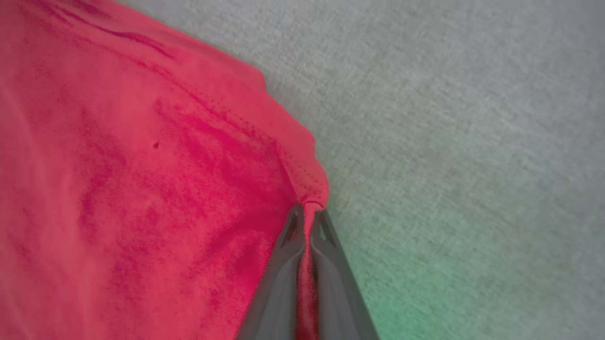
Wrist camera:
In three-dimensional space, how far apart are point [469, 89] and point [409, 162], in centimeters? Tell me briefly.
Just about 4.2 centimeters.
Give me the direct distance from point [449, 186] to point [340, 20]. Answer in centimeters. Tell me briefly.
Best guess: 8.7 centimeters.
Compute the depth of point [552, 261] in camera coordinates. Answer in centimeters. Tell me briefly.
About 10.1 centimeters from the camera.
Where along the depth axis is point [409, 162], counting from the camera, in centimeters? Tell me briefly.
Roughly 10.1 centimeters from the viewpoint.
Can you tell how far point [449, 186] is from the camera, in centimeters? Tell me briefly.
About 10.1 centimeters.
Quick one: depth of point [74, 194], in centimeters? Tell me briefly.
10.5 centimeters.
Where along the depth axis is point [303, 109], counting from the camera, in centimeters? Tell me briefly.
It's roughly 10.2 centimeters from the lens.
